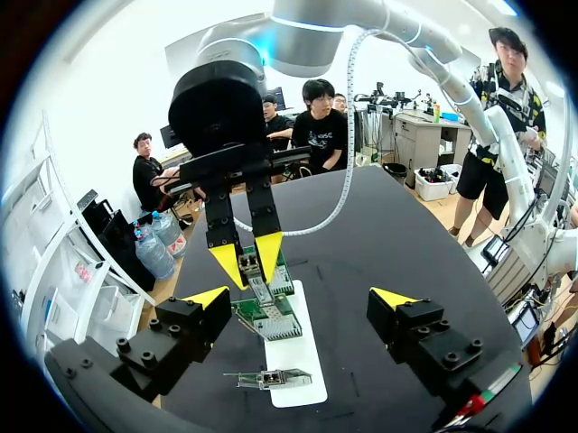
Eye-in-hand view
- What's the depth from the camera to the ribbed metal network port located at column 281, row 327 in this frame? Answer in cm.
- 22.0 cm
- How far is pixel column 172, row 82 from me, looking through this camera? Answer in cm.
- 186.8 cm
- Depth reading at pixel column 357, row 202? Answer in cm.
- 51.6 cm
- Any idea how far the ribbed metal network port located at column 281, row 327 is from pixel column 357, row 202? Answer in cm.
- 39.9 cm
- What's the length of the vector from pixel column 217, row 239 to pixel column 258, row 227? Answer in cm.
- 4.1 cm
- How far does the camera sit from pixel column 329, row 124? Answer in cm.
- 109.1 cm
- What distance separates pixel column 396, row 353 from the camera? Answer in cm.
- 6.2 cm
